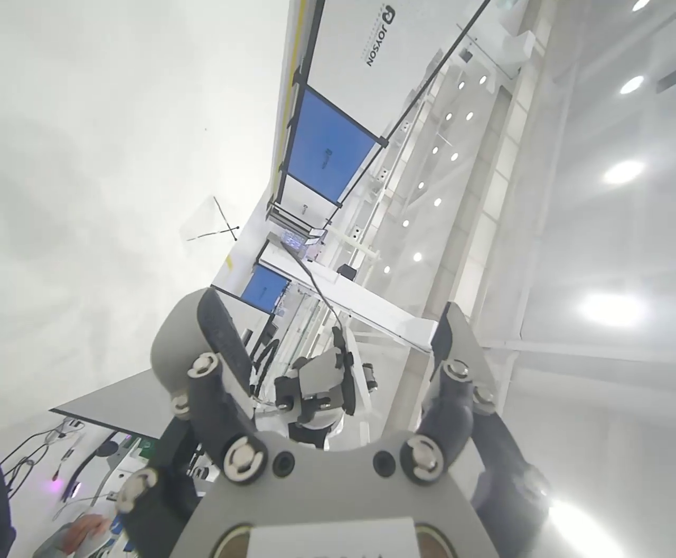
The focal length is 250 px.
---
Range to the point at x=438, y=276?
approximately 5.01 m
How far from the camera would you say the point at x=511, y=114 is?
approximately 4.72 m
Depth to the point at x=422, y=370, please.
approximately 4.66 m
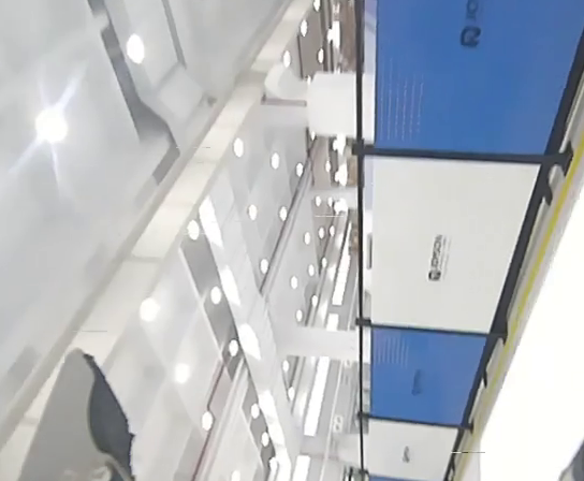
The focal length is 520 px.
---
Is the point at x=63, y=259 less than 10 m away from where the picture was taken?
yes
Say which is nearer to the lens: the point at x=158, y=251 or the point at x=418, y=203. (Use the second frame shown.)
the point at x=418, y=203
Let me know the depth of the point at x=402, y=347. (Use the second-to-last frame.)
approximately 4.95 m
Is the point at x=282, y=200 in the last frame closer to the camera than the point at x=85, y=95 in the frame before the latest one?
no
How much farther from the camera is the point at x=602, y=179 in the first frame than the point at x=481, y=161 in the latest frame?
0.86 m
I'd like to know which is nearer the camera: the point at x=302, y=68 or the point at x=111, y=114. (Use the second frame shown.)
the point at x=111, y=114
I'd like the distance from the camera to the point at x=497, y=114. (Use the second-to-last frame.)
approximately 5.30 m
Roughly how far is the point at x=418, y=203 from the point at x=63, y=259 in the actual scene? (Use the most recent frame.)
approximately 4.06 m
